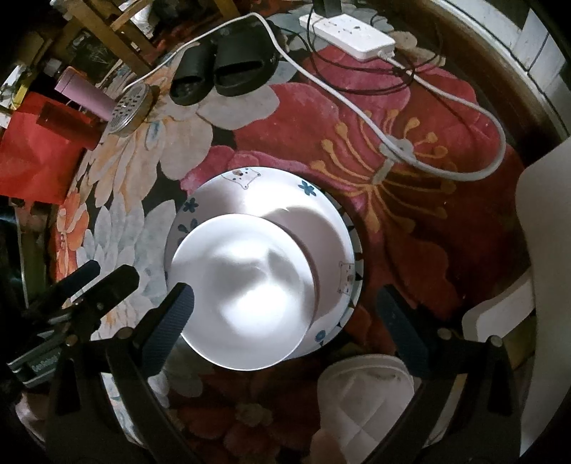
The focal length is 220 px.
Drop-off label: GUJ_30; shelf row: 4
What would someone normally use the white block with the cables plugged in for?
It looks like a power strip, which is used to supply electricity to several devices from one outlet.
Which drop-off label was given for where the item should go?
The drop-off label is GUJ_30.
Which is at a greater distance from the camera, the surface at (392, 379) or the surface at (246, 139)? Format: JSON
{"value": "surface at (246, 139)"}
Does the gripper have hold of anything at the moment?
No, its fingers are open and don't appear to be gripping anything.
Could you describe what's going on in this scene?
A white round dish overlaps a patterned plate on a floor covering with a large floral design. Black gripper fingers reach in from the lower part of the view, and a white power strip with cables lies near the top. A pair of black slippers and a few other household items are scattered around the edges.
